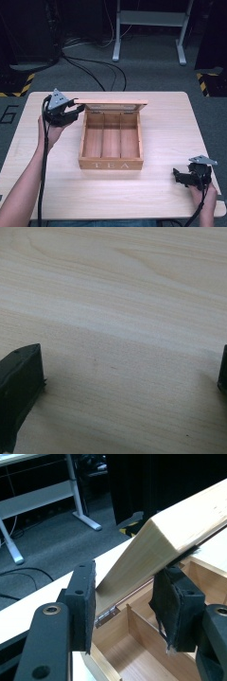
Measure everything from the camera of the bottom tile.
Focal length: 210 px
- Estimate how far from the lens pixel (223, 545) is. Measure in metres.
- 0.489 metres
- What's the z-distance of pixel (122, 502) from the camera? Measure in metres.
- 1.717 metres
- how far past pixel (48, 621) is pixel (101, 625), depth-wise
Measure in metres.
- 0.202 metres
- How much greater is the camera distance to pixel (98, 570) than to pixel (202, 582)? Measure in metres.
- 0.133 metres
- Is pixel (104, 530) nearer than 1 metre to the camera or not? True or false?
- false
